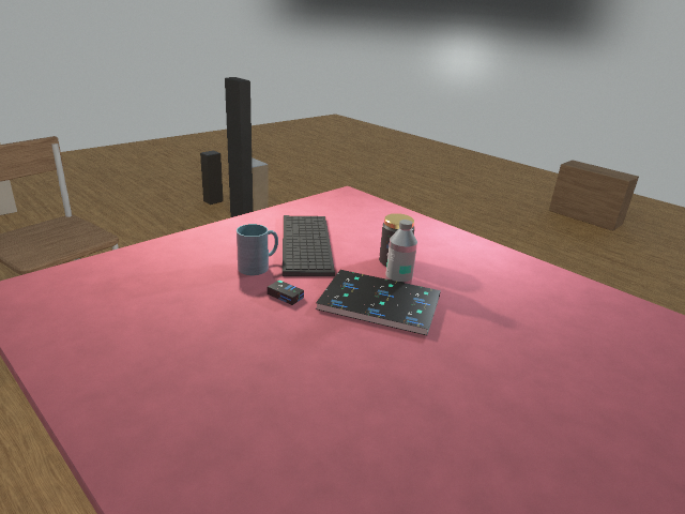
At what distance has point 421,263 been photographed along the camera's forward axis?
1.347m

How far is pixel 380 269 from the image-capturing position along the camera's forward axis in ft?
4.285

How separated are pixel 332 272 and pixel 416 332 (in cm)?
28.7

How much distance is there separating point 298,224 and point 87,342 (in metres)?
0.682

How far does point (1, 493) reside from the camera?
64.85 inches

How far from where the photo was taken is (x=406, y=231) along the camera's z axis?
118.4cm

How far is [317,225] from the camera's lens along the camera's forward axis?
1491 mm

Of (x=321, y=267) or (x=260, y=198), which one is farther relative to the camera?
(x=260, y=198)

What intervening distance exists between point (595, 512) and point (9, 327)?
1072 millimetres

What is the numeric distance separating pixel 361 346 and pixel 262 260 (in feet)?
1.189

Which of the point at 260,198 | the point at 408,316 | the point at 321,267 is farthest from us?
the point at 260,198

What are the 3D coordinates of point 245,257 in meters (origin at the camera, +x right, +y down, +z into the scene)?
(-0.233, 0.001, 1.217)

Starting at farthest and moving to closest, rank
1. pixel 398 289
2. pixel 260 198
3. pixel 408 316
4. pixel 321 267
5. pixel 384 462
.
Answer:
pixel 260 198 > pixel 321 267 > pixel 398 289 > pixel 408 316 > pixel 384 462

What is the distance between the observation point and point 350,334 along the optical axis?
1.044 metres

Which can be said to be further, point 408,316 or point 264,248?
point 264,248

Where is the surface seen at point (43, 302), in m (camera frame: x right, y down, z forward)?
(-0.638, 0.097, 1.080)

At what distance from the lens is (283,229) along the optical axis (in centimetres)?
146.0

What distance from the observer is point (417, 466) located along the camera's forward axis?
756 mm

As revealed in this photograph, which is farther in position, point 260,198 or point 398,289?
point 260,198

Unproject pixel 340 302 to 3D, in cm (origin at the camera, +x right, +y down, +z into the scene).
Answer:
(-0.4, 10.1, 112.0)

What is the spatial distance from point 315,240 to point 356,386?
57.3 centimetres

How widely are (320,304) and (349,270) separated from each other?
0.203 metres

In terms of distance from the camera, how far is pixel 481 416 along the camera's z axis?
85.8cm
